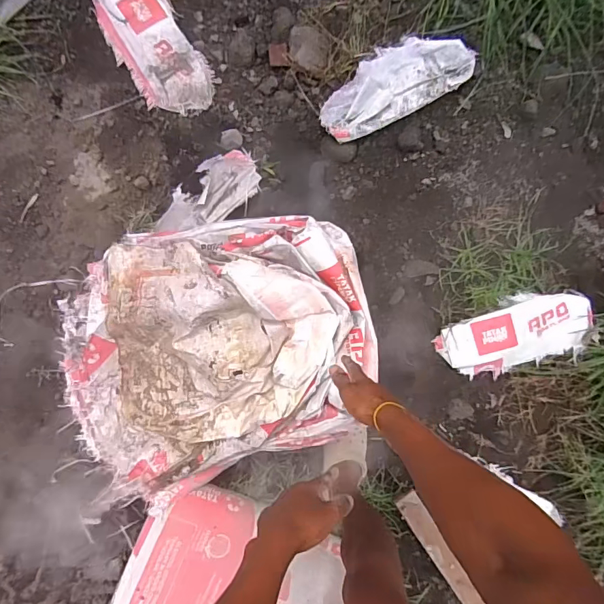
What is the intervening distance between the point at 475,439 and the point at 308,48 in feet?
3.52

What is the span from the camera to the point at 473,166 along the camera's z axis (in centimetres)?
111.1

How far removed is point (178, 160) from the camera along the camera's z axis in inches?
42.10

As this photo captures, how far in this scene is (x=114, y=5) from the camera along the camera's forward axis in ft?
3.40

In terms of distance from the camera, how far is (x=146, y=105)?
1055mm

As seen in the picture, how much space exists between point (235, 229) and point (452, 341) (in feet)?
2.05

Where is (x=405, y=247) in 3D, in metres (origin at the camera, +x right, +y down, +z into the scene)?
(0.267, -0.139, 1.109)

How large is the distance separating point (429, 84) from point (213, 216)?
24.94 inches

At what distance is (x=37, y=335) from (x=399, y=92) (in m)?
1.09

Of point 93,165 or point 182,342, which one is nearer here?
point 182,342

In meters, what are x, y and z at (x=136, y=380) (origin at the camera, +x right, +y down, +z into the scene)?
(-0.370, 0.176, 0.964)

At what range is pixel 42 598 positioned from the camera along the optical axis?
1.10 meters

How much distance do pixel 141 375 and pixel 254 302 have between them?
0.36 meters

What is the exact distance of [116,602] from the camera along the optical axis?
101.7 cm

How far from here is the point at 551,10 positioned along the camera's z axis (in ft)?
3.33

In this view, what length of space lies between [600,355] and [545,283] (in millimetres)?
213

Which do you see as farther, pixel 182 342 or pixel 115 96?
pixel 115 96

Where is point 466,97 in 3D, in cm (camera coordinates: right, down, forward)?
(41.7, -51.7, 109.2)

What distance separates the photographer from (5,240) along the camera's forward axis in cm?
106.3

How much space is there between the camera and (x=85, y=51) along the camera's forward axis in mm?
1049
